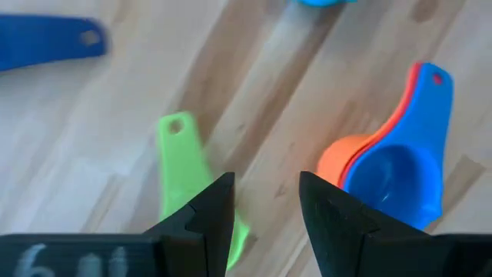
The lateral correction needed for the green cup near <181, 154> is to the left.
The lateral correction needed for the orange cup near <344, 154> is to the right.
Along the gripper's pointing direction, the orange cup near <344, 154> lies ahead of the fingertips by 80 millimetres.
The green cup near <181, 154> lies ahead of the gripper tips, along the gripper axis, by 79 millimetres.
